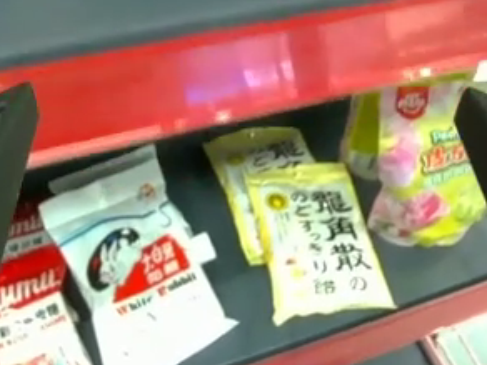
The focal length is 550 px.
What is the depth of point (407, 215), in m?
0.618
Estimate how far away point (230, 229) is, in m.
0.655
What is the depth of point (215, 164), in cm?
71.0
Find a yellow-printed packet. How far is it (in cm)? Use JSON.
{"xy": [327, 277], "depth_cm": 59.4}
